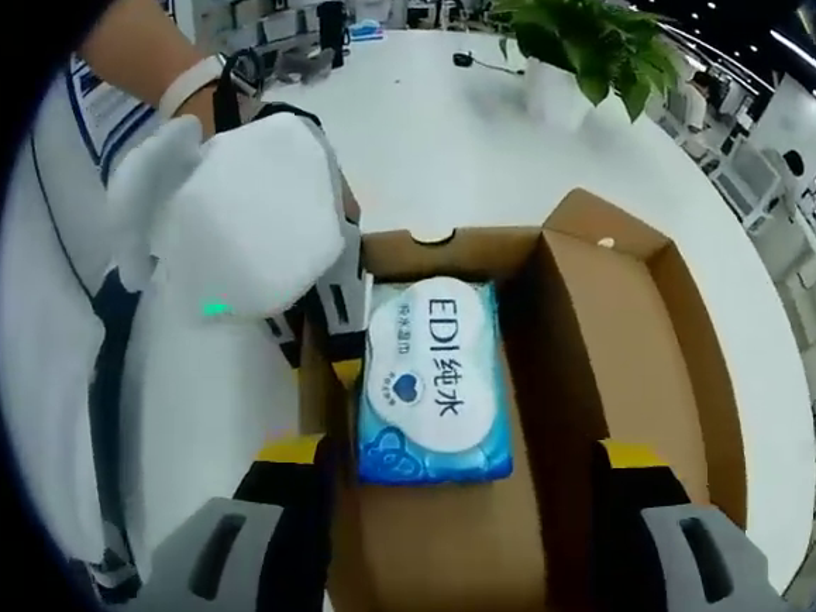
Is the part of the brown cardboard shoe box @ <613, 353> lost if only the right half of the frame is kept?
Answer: no
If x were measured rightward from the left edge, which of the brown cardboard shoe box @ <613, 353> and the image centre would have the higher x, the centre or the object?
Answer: the object
